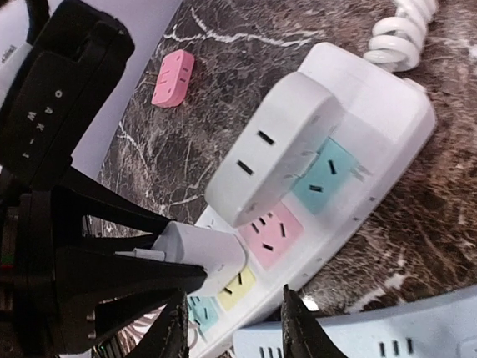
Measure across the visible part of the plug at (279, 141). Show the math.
Actual size ≈ 6.0 cm
Opposite edges: (225, 220), (319, 84)
Size in the image = √((319 − 225)² + (220 − 84)²) = 165 px
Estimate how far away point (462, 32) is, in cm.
11.3
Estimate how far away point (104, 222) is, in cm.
41.7
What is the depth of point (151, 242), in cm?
15.5
